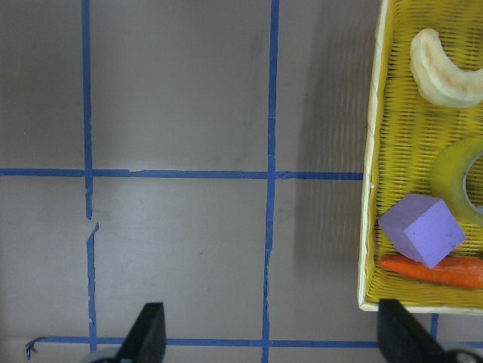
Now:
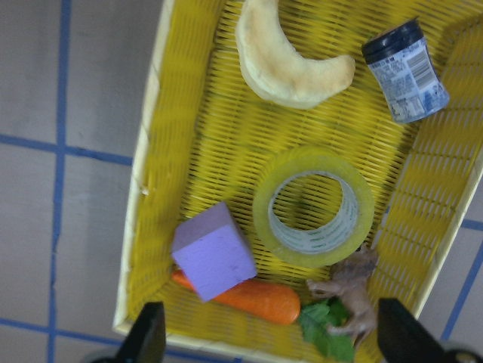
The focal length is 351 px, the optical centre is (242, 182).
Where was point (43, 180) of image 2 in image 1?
[257, 203]
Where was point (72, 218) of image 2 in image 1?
[282, 232]
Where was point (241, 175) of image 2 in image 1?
[418, 171]
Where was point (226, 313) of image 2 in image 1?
[430, 287]
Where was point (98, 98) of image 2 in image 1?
[299, 130]
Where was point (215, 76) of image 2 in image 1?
[390, 98]
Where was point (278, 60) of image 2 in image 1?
[451, 74]
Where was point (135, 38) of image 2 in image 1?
[325, 81]
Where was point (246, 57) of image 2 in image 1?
[430, 75]
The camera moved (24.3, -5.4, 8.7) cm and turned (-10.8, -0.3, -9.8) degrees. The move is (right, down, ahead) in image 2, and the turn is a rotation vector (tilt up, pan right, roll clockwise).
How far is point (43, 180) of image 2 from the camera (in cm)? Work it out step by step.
Match in image 1: (257, 203)
Lens distortion: small
Without the rotation = (257, 203) rotated by (10.8, 0.3, 9.8) degrees = (261, 139)
Disparity in x = 261 - 43 = 218 px
Pixels from centre = 261 - 242 = 19 px
Depth = (focal length * move right - pixels from centre * move ahead) / disparity = (351 * 24.3 - 19 * 8.7) / 218 = (8529.3 - 165.3) / 218 = 8364 / 218 = 38.4 cm
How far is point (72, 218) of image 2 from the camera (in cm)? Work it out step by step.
Match in image 1: (282, 232)
Lens distortion: small
Without the rotation = (282, 232) rotated by (10.8, 0.3, 9.8) degrees = (280, 172)
Disparity in x = 280 - 72 = 208 px
Pixels from centre = 280 - 242 = 38 px
Depth = (focal length * move right - pixels from centre * move ahead) / disparity = (351 * 24.3 - 38 * 8.7) / 208 = (8529.3 - 330.6) / 208 = 8198.7 / 208 = 39.4 cm
